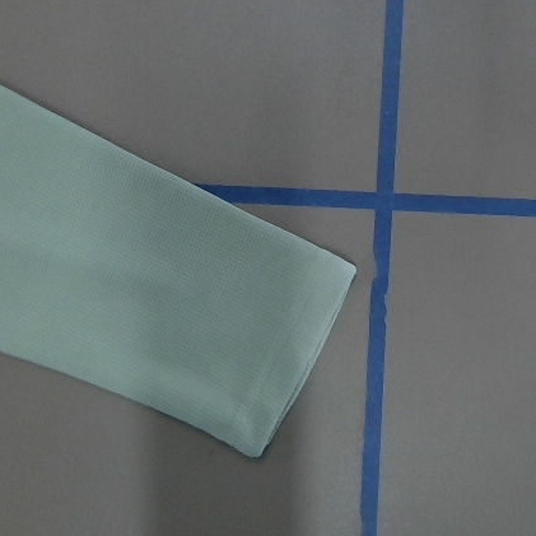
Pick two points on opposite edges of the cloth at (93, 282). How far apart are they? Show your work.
Real size ≈ 13.2 cm
Edge pixels: (50, 367), (153, 165)
Apparent size = sqrt((153 - 50)^2 + (367 - 165)^2) = 227 px
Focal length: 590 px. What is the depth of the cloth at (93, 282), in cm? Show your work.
Distance = focal length * real size / apparent size = 590 * 13.2 / 227 = 34.3 cm
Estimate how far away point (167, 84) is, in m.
0.341
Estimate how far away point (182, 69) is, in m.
0.341
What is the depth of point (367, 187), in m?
0.339
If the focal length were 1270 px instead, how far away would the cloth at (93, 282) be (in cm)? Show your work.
Distance = focal length * real size / apparent size = 1270 * 13.2 / 227 = 73.9 cm
